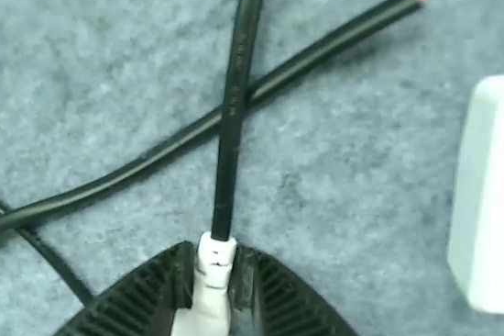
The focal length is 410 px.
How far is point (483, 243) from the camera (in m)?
0.10
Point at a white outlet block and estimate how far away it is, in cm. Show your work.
Pixel: (481, 196)
Edges: (475, 86), (475, 308)
Size in the image = 308 - 86 = 222 px
Real size: about 5.4 cm
Depth = focal length * real size / size in the image = 410 * 5.4 / 222 = 10.0 cm
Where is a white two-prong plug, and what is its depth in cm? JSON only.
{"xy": [203, 319], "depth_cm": 12.2}
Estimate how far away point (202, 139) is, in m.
0.11
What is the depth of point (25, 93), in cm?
11.2
